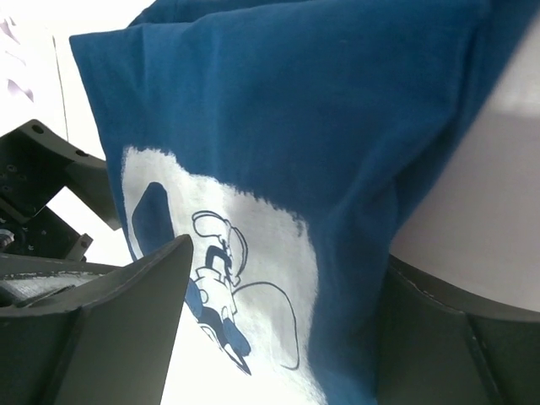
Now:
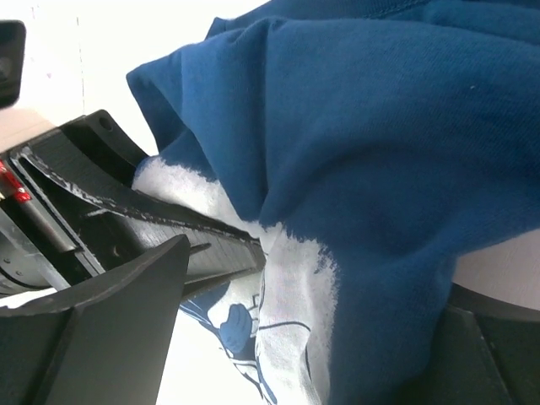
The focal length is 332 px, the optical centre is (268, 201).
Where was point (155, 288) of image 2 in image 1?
on the gripper
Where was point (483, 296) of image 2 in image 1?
on the gripper
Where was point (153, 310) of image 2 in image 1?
on the gripper
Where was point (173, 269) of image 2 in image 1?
on the gripper
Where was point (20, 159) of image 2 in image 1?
moved
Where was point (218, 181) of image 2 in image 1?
moved
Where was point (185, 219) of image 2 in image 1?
moved
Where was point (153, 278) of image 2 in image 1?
on the gripper
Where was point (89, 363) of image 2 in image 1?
on the gripper
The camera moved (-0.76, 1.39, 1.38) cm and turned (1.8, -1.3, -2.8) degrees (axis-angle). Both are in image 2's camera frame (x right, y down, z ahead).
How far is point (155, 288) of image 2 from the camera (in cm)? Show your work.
Match in image 1: it moves with the camera, so can't triangulate
Estimated depth ~ 11.0 cm
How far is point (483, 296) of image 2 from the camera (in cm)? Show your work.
Match in image 1: it moves with the camera, so can't triangulate
Estimated depth ~ 8.2 cm
